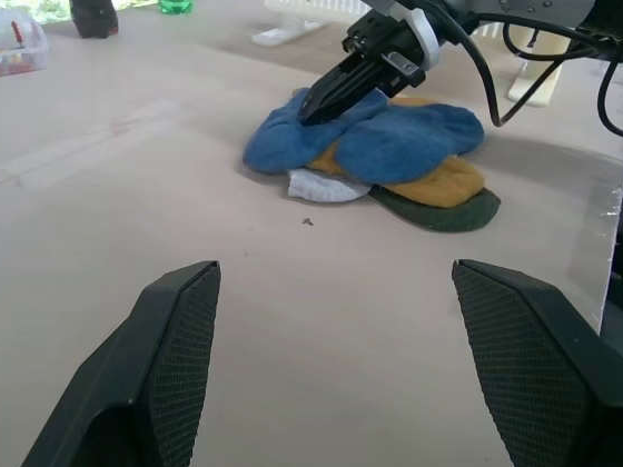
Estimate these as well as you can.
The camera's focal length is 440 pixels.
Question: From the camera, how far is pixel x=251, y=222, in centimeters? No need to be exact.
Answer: 29 cm.

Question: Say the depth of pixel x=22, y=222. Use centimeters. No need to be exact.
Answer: Roughly 27 cm.

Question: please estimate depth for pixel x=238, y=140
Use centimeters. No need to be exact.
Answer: Roughly 38 cm.

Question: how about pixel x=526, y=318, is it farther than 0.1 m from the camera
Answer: no

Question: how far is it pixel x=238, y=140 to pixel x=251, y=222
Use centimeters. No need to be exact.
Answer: Around 12 cm, point to point.

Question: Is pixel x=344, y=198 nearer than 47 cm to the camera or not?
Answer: yes

